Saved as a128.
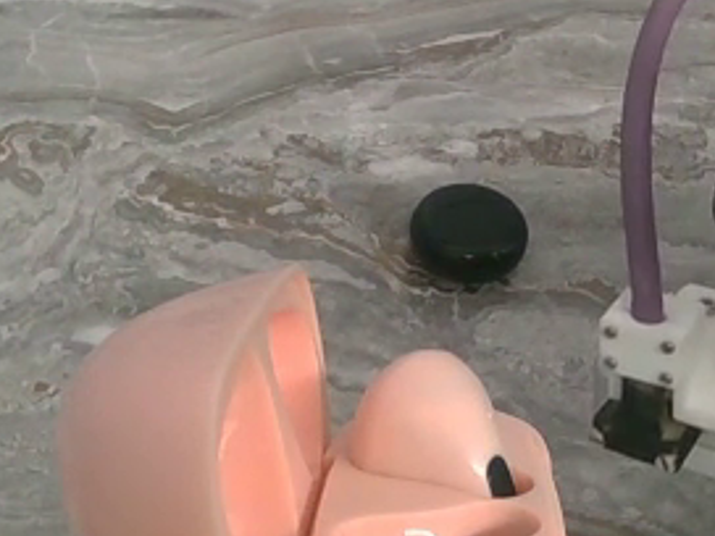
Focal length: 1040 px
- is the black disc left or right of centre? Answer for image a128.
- Right
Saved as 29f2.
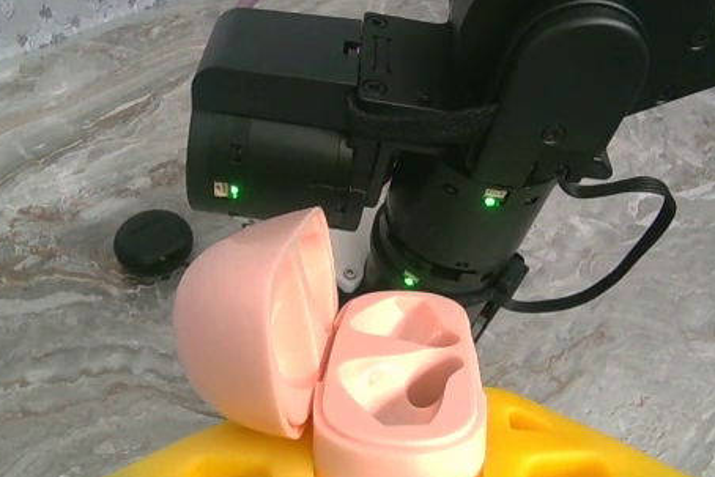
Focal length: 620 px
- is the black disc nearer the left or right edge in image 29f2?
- Left
